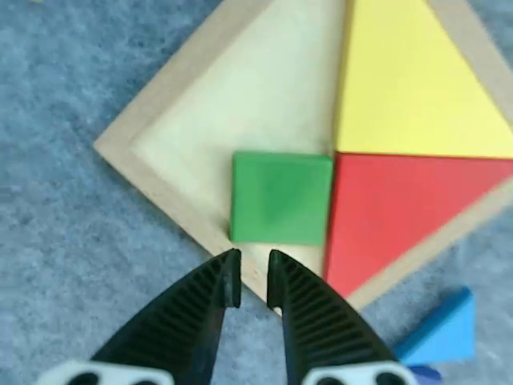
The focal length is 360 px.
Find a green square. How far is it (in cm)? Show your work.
Location: (281, 199)
Edges: (232, 195), (329, 202)
Size in pixels = √((329 - 232)² + (202 - 195)²) = 97 px
True size ≈ 3.7 cm
Depth = focal length · true size / size in pixels = 360 · 3.7 / 97 = 13.7 cm
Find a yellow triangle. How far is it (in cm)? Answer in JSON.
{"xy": [413, 89], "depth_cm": 12.3}
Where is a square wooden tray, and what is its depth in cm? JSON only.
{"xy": [163, 91], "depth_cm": 12.7}
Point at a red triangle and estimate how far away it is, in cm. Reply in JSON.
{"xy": [401, 208], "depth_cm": 13.9}
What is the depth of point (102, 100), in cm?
13.5
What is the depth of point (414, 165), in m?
0.133
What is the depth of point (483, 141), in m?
0.129
